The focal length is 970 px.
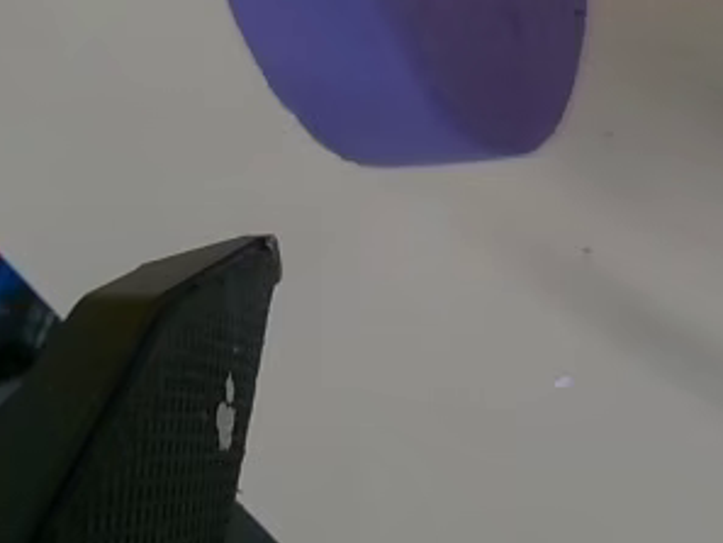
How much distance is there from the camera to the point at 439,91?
0.121m

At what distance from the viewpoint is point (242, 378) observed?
9.6cm

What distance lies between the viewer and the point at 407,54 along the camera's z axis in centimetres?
11.7

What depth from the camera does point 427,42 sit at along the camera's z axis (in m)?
0.118

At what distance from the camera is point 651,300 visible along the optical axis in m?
0.209

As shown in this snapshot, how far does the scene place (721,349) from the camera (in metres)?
0.201

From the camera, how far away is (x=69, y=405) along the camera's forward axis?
6.9cm

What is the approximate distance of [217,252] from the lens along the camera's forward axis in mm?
96

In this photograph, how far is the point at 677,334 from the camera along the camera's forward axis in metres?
0.207
